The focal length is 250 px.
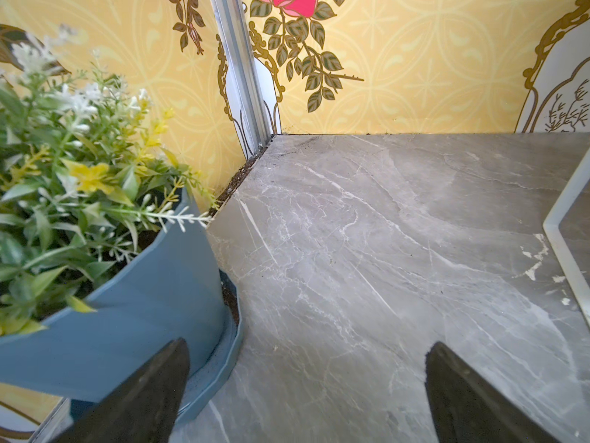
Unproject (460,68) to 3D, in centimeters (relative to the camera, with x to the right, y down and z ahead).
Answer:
(26.3, -22.8, 37.9)

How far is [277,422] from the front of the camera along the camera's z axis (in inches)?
6.74

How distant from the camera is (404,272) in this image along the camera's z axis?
0.236 m

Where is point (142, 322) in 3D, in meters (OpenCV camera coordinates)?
(-0.078, 0.048, 0.129)

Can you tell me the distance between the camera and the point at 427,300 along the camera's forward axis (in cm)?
21.2

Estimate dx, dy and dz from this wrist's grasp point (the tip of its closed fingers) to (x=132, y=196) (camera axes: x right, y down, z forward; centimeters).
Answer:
(-7.7, -5.8, 1.8)

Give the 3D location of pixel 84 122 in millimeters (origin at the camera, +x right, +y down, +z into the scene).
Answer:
(-96, -43, 114)

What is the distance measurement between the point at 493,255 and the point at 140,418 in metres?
0.284

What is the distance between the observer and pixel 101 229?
4.54 inches

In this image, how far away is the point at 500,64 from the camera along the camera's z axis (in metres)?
0.361

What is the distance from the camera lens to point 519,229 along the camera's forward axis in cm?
24.8

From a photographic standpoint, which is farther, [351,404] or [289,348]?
[289,348]

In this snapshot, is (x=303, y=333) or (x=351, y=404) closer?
(x=351, y=404)

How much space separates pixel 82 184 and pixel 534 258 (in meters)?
0.332

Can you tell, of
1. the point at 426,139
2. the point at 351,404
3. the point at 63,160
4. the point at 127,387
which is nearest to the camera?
the point at 127,387

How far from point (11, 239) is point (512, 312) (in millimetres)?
308

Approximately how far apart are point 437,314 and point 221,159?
0.394m

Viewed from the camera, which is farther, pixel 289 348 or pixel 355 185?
pixel 355 185

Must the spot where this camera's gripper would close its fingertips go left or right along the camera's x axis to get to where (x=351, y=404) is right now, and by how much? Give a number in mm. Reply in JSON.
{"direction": "right", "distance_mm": 36}

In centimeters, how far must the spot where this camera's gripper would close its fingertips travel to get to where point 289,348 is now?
11.7

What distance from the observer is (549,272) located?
8.32 inches

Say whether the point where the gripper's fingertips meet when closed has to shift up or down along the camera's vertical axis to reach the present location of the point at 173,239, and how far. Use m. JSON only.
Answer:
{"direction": "up", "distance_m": 0.039}

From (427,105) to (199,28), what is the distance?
392 millimetres

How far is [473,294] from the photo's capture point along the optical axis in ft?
0.686

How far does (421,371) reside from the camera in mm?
177

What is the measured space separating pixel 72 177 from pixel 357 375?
0.654 ft

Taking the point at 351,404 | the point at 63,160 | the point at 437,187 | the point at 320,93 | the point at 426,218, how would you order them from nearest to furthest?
the point at 63,160 < the point at 351,404 < the point at 426,218 < the point at 437,187 < the point at 320,93
